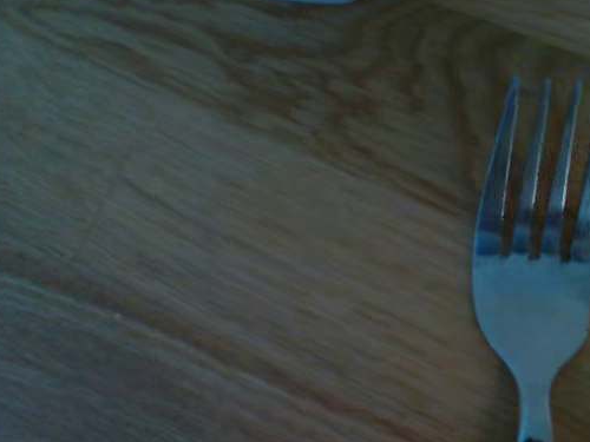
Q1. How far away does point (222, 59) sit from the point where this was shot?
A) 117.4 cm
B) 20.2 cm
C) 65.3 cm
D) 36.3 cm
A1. B

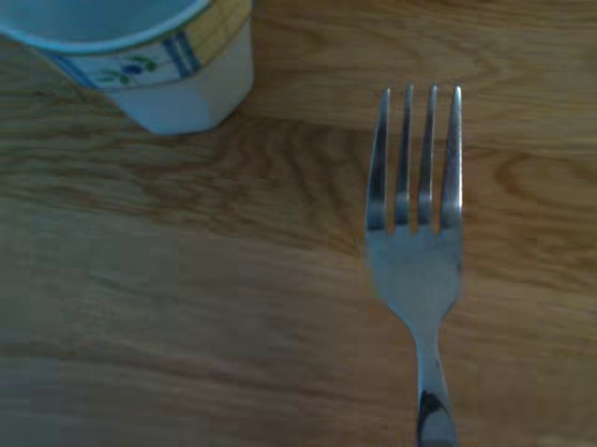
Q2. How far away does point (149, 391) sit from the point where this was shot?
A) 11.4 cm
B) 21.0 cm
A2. B

